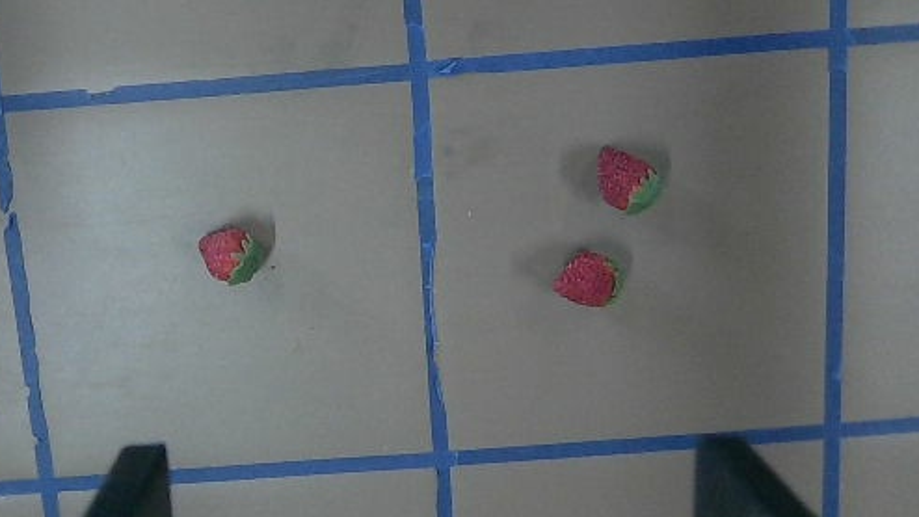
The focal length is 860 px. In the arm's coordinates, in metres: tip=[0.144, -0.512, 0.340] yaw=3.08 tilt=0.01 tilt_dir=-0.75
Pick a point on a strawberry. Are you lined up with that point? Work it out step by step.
Strawberry: at (629, 183)
Where the gripper would land: (392, 190)
Offset right in the picture ≈ 0.128 m
Offset up in the picture ≈ 0.006 m
Picture right, in the arm's axes = (cos(yaw), sin(yaw)) = (cos(3.08), sin(3.08)) = (-0.998, 0.062)
Picture up, in the arm's axes = (-sin(yaw), cos(yaw)) = (-0.062, -0.998)
Move = offset right × picture right + offset up × picture up = 0.128 × (-0.998, 0.062) + 0.006 × (-0.062, -0.998) = (-0.128, 0.002) m
Goal = tip + move = (0.144, -0.512) + (-0.128, 0.002) = (0.016, -0.510) m
Distance to move = √((-0.128)² + 0.002²) = 0.128 m
Lined up (within 0.02 m)? 0.128 ≥ 0.02, so no
